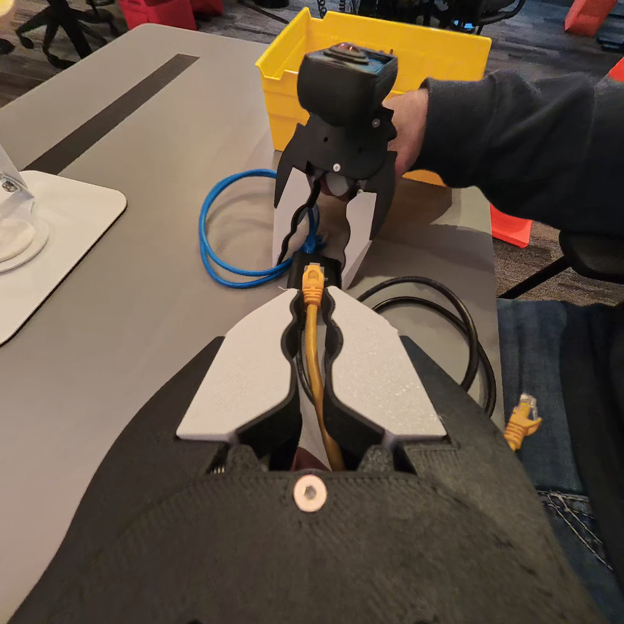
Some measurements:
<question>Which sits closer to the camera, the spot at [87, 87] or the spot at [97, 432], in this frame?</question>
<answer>the spot at [97, 432]</answer>
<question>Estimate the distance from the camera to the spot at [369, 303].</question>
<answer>about 28.0 cm</answer>
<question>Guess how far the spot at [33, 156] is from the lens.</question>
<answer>about 36.2 cm</answer>
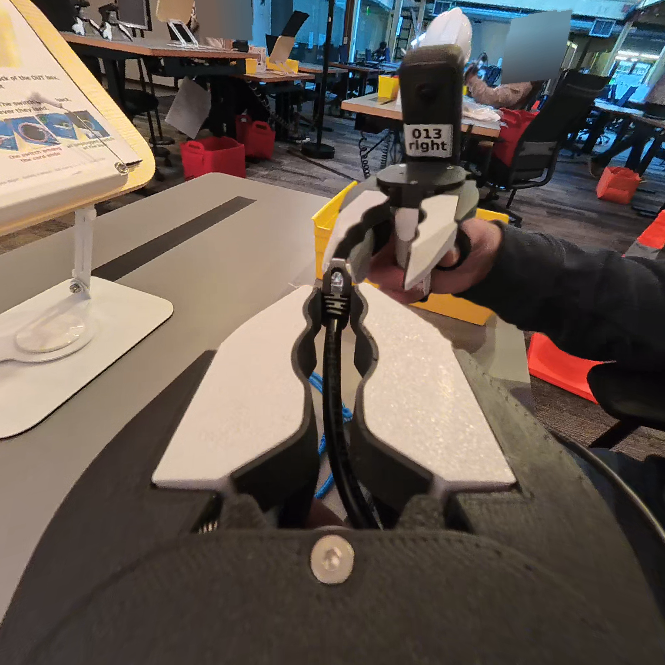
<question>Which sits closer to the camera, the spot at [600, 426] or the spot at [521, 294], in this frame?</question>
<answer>the spot at [521, 294]</answer>
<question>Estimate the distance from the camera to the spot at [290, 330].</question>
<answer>about 10.2 cm</answer>
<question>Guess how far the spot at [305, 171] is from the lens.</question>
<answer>about 330.2 cm</answer>
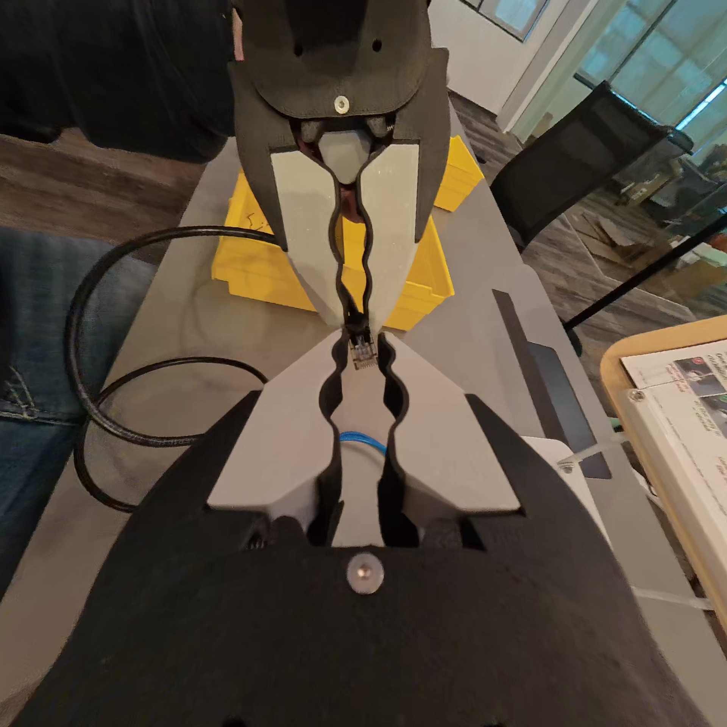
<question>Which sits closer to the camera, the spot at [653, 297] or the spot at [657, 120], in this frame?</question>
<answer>the spot at [653, 297]</answer>
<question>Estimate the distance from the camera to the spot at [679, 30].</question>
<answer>about 372.9 cm</answer>
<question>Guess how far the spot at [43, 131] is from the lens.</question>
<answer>about 26.1 cm</answer>
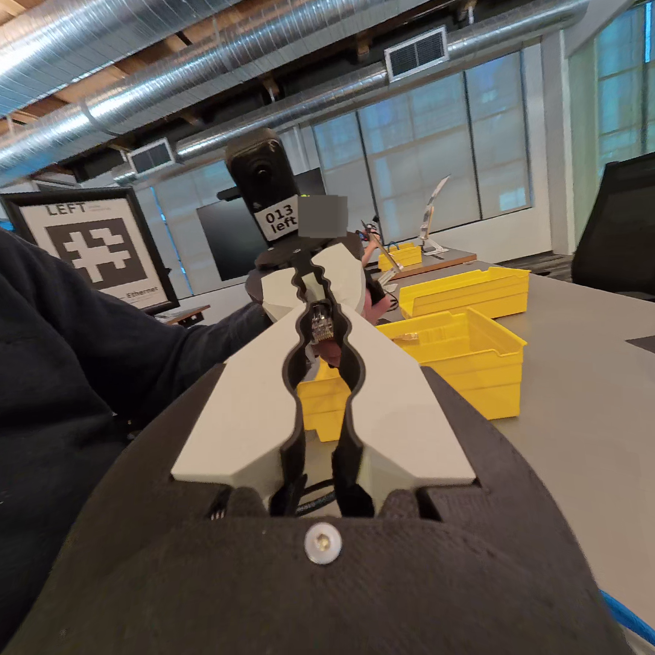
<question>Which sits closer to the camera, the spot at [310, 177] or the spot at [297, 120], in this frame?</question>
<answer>the spot at [310, 177]</answer>
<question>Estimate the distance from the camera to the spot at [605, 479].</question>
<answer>about 28.0 cm</answer>
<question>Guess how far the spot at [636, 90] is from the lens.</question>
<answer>about 416.8 cm</answer>
